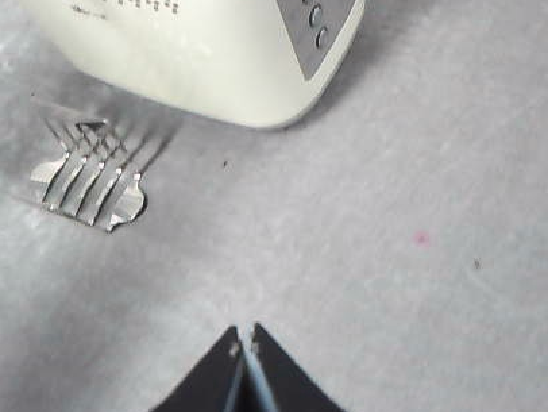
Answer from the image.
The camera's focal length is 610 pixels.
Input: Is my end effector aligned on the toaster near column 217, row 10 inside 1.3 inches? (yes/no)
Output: No.
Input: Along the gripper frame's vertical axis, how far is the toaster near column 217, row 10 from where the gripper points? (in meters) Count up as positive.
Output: 0.060
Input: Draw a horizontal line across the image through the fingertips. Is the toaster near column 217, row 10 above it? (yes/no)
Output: Yes.
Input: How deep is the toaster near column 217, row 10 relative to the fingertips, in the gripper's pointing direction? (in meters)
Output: 0.251
